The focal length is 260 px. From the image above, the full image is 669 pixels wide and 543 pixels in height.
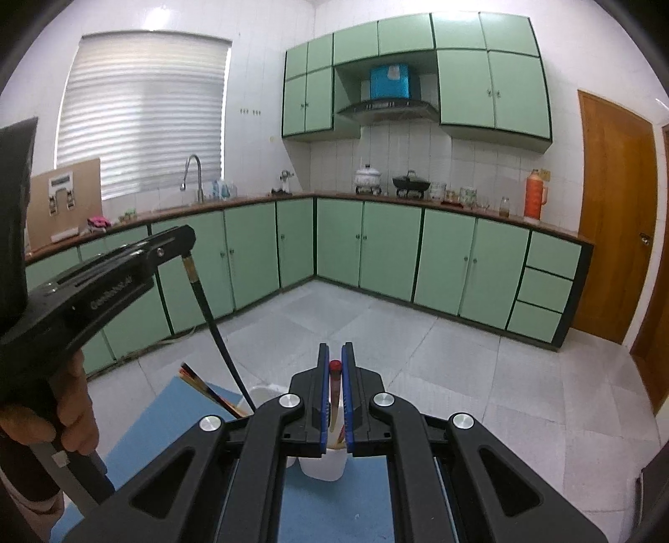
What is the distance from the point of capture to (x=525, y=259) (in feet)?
4.104

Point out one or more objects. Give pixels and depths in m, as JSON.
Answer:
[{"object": "blue mat", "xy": [167, 414], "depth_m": 0.378}]

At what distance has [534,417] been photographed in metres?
0.830

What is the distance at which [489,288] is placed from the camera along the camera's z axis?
145.8 cm

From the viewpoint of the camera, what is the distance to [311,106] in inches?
75.32

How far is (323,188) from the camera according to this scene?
2667 millimetres

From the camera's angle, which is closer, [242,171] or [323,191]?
[242,171]

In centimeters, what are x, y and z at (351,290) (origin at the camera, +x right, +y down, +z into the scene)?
(14.5, 4.4, 220.3)

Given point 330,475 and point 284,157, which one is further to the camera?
point 284,157

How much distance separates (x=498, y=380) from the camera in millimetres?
1117

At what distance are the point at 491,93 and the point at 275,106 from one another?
6.381 feet

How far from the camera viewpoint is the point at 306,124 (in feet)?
6.614

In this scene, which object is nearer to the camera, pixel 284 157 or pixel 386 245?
pixel 386 245

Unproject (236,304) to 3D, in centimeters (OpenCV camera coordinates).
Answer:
(-68.0, 13.5, 169.9)

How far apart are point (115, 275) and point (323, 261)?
2.219 meters

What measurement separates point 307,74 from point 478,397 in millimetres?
2816

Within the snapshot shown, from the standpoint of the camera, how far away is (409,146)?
1.982 m

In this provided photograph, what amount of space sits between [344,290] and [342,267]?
7.69 inches
